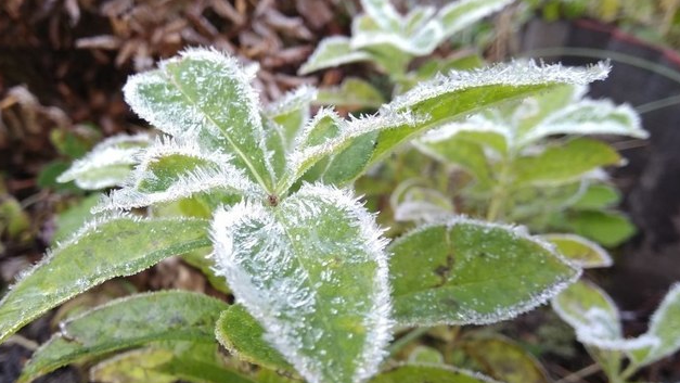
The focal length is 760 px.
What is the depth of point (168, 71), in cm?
17.7
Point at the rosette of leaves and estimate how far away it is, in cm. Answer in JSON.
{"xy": [531, 165], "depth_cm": 26.2}
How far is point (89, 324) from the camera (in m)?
0.177
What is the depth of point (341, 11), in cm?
38.0
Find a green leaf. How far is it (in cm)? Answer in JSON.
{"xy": [438, 109], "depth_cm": 15.5}
